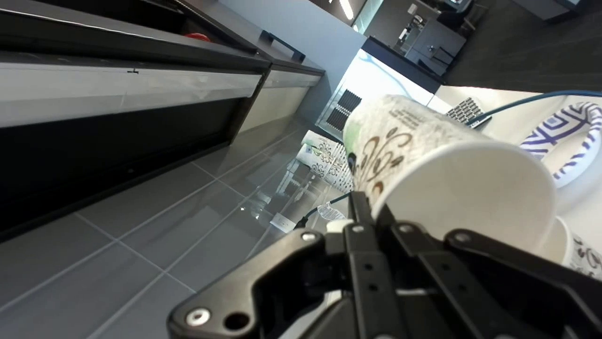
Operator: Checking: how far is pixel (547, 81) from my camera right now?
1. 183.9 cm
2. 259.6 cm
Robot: 2. 259.6 cm
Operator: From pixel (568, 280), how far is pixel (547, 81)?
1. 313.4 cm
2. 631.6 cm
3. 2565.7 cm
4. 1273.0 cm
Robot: 1. 313.4 cm
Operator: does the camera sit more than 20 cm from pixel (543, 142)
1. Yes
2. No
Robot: 1. Yes
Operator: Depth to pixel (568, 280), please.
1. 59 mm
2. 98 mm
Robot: 2. 98 mm
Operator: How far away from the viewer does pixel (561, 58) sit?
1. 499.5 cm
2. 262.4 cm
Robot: 2. 262.4 cm
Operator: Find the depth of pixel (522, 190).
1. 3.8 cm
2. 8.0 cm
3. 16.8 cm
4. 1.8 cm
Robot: 3. 16.8 cm
